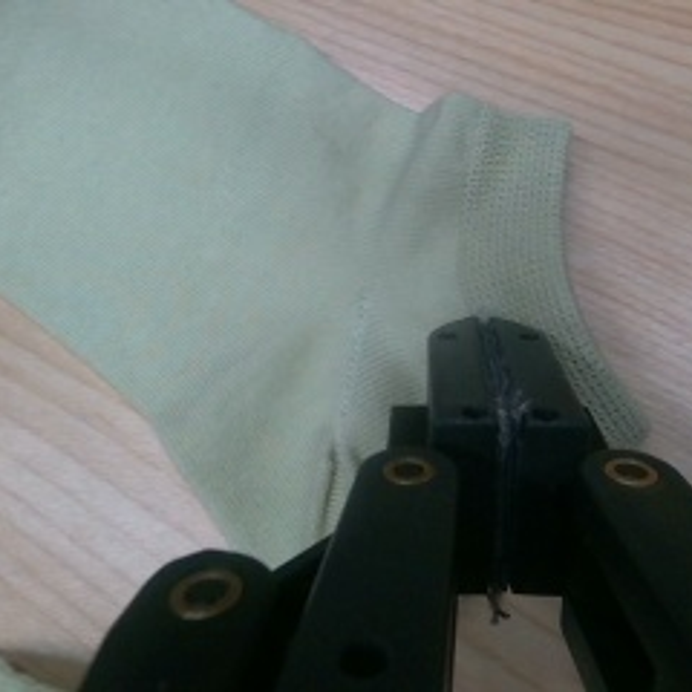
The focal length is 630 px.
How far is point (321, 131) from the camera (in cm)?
12.9
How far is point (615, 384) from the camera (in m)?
0.108
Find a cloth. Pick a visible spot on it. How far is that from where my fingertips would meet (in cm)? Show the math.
Where the fingertips would meet: at (469, 382), depth ≈ 11.2 cm
Cloth: at (234, 223), depth ≈ 12.6 cm
Ahead = object depth − fingertip depth = 12.6 − 11.2 = 1.4 cm
Right of the fingertips ≈ -4.6 cm
Down from the fingertips ≈ -3.1 cm
Straight-line distance = √(ahead² + right² + down²) = √(1.4² + (-4.6)² + (-3.1)²) = 5.7 cm
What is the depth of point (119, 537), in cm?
11.5
